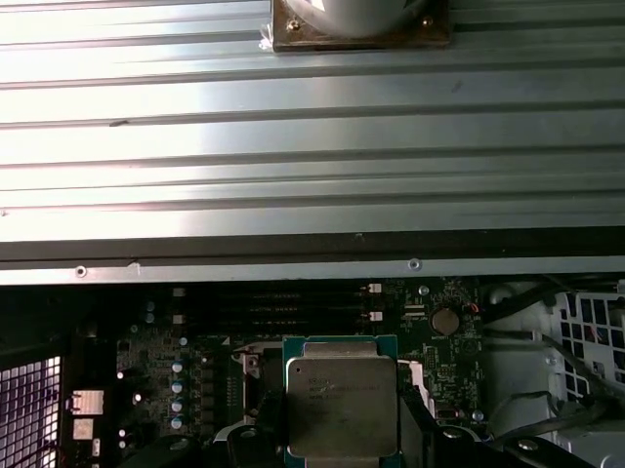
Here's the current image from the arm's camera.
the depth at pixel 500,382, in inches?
approximately 12.0 in
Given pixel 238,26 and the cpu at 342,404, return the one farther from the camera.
pixel 238,26
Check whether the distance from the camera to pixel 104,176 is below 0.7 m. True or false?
true
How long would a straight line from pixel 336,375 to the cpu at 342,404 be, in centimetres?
approximately 1.1 cm
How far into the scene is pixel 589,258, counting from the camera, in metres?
approximately 0.153 m
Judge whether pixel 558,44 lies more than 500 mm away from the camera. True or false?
false
